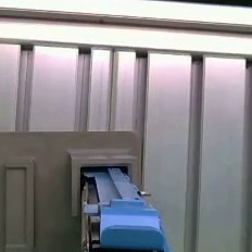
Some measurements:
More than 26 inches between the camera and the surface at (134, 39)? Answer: No.
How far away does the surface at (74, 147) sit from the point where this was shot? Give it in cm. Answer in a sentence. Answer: The camera sees the surface at (74, 147) at a depth of 28.5 centimeters.
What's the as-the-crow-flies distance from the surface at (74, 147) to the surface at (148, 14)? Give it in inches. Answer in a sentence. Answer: The Euclidean distance from the surface at (74, 147) to the surface at (148, 14) measures 4.1 inches.
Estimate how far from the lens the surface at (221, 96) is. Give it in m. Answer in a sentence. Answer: The estimated depth of the surface at (221, 96) from the camera is 0.307 meters.
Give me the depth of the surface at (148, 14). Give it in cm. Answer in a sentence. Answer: The surface at (148, 14) appears at a camera distance of 29.5 centimeters.
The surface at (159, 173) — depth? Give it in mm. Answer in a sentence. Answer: The surface at (159, 173) is at a depth of 301 millimeters.
